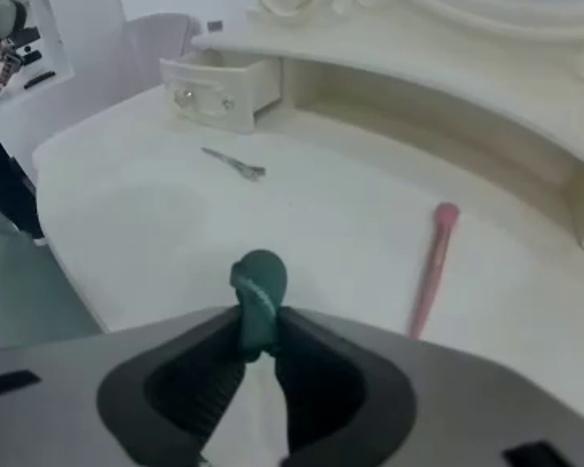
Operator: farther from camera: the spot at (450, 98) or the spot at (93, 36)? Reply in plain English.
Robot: The spot at (93, 36) sits farther back.
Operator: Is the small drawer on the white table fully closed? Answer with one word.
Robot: No
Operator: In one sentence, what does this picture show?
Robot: A gripper is holding a dark green object over a white vanity-style table with a pink stick, a metal clip and an open drawer.
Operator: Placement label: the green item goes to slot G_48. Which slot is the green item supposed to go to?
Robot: Slot G_48
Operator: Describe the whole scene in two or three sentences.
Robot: A gripper holds a small dark green object above a white, curved tabletop that looks like a vanity. A pink stick-like item and a silver clip lie on the surface, and a small drawer at the back stands open. Part of a greenish floor is visible at the left.
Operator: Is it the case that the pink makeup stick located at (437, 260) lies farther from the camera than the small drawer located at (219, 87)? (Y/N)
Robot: N.
